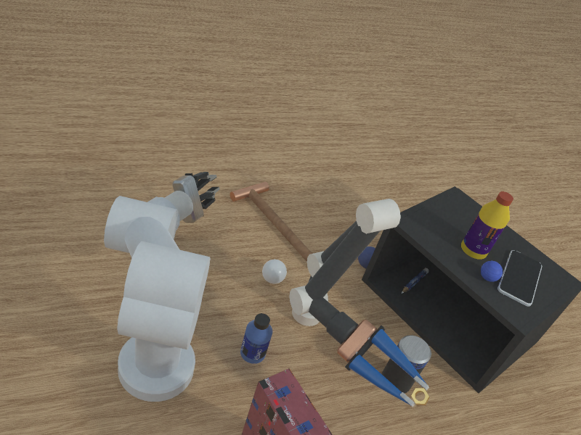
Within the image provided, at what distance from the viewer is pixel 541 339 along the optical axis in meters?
1.377

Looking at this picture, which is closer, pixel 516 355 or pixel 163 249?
pixel 163 249

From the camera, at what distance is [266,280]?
1.311 metres

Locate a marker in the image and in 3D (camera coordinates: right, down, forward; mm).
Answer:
(415, 280), at (307, 154, 1395)

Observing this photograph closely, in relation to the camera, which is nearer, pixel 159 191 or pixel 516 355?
pixel 516 355

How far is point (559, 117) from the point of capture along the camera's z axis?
2299 mm

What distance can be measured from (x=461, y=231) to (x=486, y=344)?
271mm

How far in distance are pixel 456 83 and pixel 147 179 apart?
1419mm

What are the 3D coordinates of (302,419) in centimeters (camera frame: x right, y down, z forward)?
(1.8, 30.7, 86.5)

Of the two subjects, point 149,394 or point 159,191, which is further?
point 159,191

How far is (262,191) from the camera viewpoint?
1550mm

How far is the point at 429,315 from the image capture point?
1.338 meters

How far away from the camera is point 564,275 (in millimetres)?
1242

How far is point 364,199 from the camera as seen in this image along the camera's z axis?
1.636 metres

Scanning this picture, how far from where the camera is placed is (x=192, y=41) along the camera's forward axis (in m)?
2.123

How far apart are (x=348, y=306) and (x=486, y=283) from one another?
31.8 centimetres

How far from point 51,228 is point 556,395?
1199 millimetres

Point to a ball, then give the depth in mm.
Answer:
(274,271), 1292 mm

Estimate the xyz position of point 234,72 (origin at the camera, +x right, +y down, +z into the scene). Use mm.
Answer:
(-197, -517, 2022)
